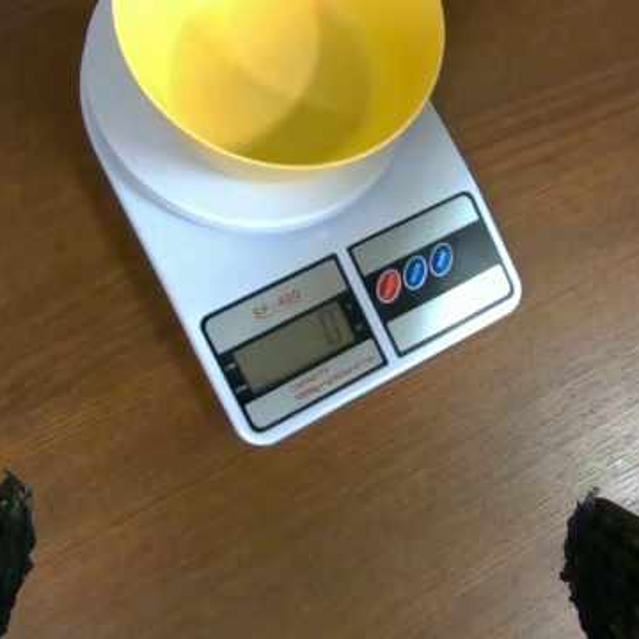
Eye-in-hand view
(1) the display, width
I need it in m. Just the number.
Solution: 0.02
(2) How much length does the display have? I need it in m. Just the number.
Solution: 0.05
